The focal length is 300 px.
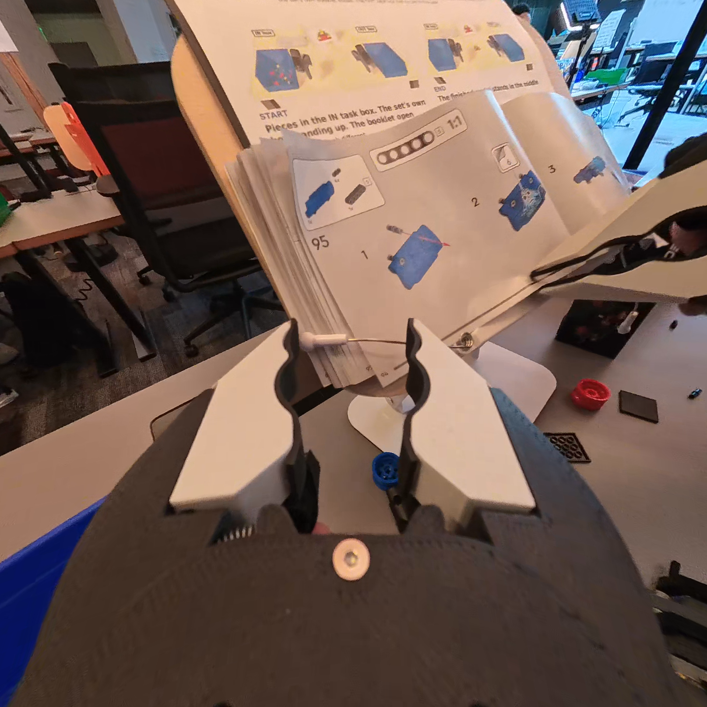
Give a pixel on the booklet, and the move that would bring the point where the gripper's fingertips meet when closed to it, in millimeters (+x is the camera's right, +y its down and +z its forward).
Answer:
[421,229], offset (38, -55, 17)

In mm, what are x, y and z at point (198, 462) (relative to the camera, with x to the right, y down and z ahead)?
(-36, 25, 69)

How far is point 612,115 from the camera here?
388.1cm

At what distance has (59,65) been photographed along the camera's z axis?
669 mm

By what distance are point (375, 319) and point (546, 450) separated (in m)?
0.101

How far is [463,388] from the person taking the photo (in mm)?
91

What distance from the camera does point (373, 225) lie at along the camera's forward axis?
160 millimetres

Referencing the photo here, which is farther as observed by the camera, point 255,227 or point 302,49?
point 302,49

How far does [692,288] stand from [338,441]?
0.947 feet

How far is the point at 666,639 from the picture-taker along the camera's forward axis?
18.3cm

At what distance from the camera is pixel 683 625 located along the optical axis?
0.570 feet

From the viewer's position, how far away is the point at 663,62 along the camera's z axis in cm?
370.7

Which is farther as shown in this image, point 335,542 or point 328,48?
point 328,48

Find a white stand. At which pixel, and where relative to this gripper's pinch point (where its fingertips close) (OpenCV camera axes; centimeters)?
(528, 379), offset (21.6, 4.7, 21.5)

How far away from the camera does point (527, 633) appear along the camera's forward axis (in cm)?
4.2

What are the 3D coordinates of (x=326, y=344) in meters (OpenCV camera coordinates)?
(-0.014, -0.005, 0.148)

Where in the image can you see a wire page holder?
[367,340]

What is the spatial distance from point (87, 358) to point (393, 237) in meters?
2.052

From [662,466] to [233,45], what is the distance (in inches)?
18.48
